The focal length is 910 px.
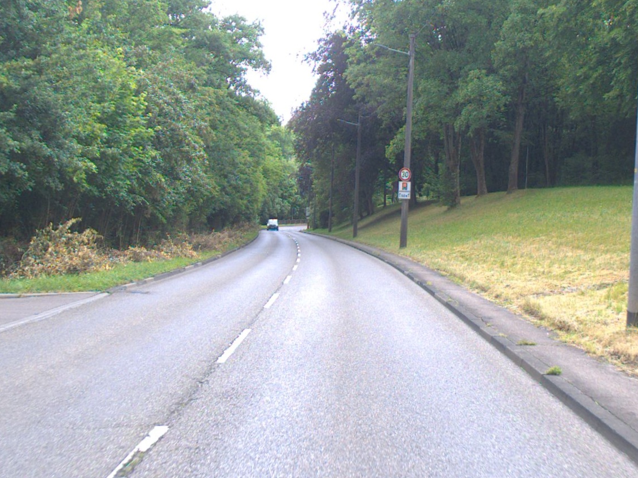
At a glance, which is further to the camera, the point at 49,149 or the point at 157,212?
the point at 157,212

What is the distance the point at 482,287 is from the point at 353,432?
13.6 m

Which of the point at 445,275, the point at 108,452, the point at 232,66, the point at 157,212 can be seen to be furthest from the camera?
the point at 232,66

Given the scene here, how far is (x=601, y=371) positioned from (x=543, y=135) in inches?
2745

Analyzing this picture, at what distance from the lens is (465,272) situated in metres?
23.6

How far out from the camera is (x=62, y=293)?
59.4ft

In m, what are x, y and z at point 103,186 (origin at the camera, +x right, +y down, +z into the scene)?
(-7.10, -1.64, 30.54)

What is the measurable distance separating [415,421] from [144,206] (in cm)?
3117

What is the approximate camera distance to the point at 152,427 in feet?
22.7

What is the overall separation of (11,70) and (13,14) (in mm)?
1691

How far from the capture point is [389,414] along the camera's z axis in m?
7.48

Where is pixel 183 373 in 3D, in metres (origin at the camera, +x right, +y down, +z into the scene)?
(-1.35, 1.28, 9.21)

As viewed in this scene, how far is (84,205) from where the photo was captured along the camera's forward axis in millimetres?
29838

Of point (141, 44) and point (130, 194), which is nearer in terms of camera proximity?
point (130, 194)

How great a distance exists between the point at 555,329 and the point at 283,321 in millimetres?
4122

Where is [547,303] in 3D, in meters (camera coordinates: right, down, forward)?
(3.70, 1.00, 14.61)

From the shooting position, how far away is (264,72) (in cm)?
7727

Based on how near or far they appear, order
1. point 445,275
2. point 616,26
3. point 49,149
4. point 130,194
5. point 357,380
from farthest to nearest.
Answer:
point 616,26 > point 130,194 > point 445,275 > point 49,149 > point 357,380

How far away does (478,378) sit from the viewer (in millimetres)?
9079

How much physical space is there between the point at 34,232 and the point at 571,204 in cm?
2285

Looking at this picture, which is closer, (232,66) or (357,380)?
(357,380)

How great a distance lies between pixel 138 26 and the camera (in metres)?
41.7

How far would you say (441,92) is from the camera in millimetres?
54997
